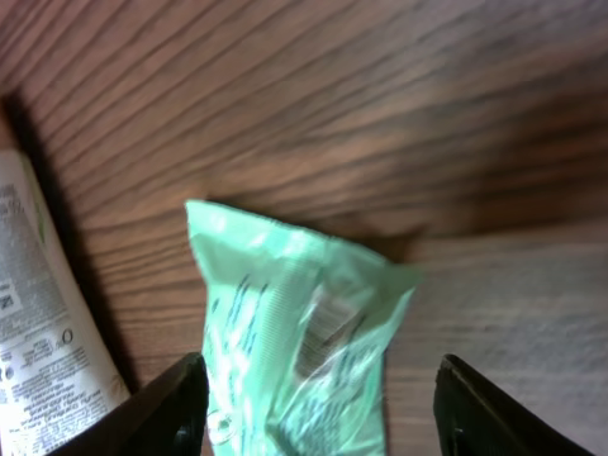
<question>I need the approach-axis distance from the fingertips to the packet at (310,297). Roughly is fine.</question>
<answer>3 cm</answer>
